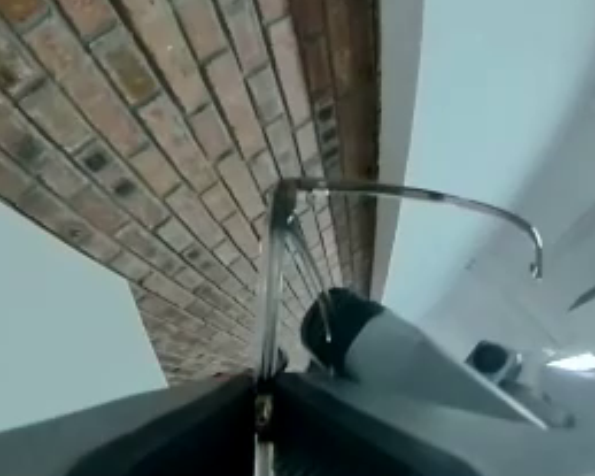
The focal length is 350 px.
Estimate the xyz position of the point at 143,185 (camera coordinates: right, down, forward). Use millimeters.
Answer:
(-272, -92, 573)

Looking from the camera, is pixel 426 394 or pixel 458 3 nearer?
pixel 426 394

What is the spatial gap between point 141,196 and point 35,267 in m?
0.225

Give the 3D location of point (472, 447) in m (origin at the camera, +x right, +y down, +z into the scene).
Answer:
(0.036, 0.043, 0.063)

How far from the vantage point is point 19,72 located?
316mm

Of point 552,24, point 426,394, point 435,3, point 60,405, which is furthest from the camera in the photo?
point 552,24

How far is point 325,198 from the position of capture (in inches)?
41.72

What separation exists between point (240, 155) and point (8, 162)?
415 millimetres

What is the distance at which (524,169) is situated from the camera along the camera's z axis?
1.422 metres

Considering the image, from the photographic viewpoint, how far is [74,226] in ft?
1.766

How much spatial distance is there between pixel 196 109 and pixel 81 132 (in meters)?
0.186

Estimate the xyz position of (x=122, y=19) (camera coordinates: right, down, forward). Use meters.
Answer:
(-0.216, -0.274, 0.354)

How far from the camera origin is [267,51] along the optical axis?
0.528 meters

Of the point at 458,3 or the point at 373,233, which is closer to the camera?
the point at 458,3

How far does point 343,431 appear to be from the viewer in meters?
0.078

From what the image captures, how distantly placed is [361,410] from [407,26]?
0.604 metres

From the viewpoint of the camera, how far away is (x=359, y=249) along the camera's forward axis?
1570mm

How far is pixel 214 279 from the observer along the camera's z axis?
98.5cm

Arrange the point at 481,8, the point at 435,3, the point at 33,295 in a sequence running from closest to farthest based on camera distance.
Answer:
the point at 33,295, the point at 435,3, the point at 481,8

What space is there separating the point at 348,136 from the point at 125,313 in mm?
668

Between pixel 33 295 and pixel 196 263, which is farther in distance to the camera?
pixel 196 263

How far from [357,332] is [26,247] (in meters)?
0.535

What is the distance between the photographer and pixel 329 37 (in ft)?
1.911
